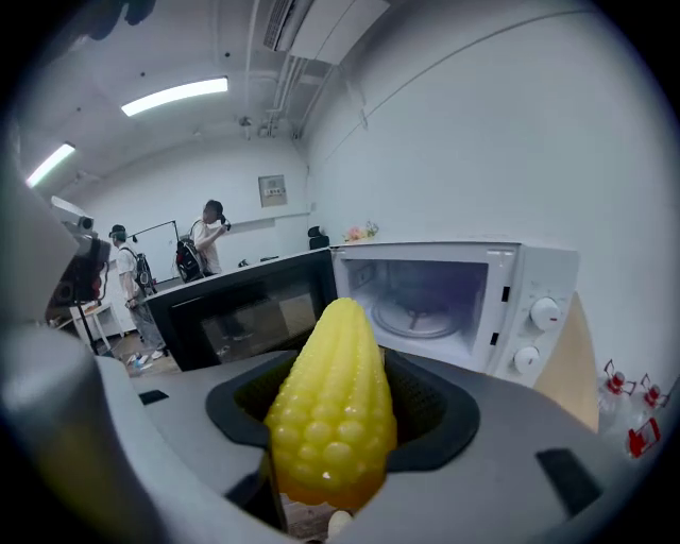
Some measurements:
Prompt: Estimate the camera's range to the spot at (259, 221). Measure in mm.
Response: Estimated at 2579mm.

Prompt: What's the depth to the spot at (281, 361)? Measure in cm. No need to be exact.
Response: Roughly 8cm from the viewpoint.

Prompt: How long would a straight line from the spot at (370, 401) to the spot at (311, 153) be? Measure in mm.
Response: The distance is about 3191mm.

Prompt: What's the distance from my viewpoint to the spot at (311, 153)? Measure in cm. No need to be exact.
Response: That's 239cm.

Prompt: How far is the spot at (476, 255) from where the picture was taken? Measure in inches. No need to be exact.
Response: Roughly 7in from the viewpoint.

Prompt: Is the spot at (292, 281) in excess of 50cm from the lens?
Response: No.

